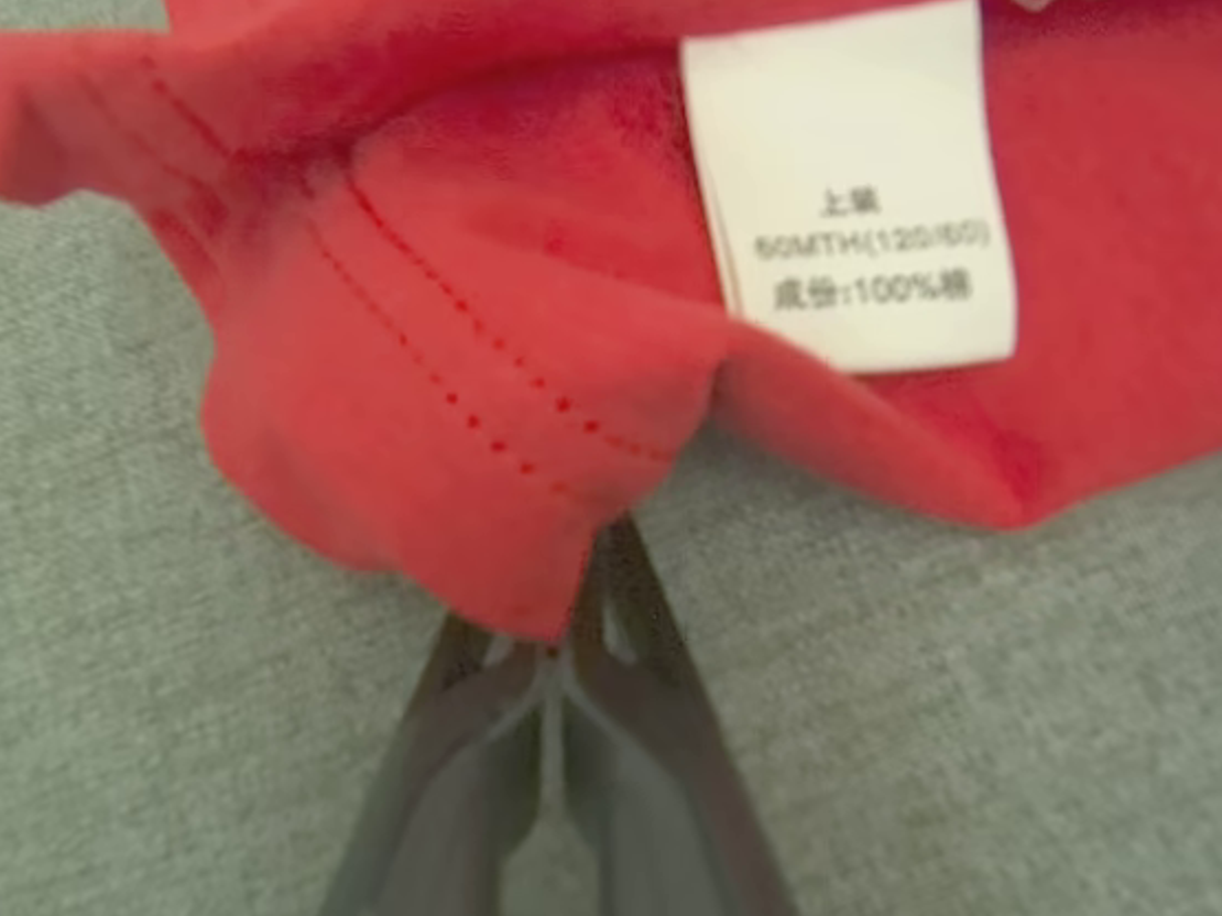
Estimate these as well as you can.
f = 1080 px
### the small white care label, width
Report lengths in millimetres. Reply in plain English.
26 millimetres wide.

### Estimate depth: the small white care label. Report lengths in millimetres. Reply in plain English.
Maybe 95 millimetres.

